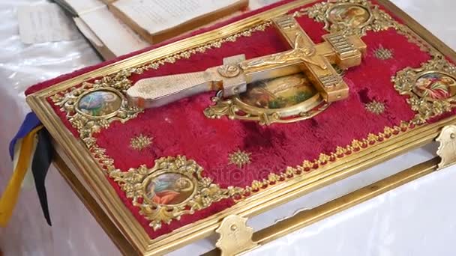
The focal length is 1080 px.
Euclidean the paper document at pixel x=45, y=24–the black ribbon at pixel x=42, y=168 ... 26.7 centimeters
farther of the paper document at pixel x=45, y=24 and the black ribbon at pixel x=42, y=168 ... the paper document
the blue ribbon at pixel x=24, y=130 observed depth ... 110.4 centimeters
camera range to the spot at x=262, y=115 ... 108.0 centimeters
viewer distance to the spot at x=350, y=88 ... 111.4 centimeters
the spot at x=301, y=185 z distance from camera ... 101.6 centimeters
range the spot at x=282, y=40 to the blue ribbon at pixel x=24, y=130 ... 29.5 centimeters
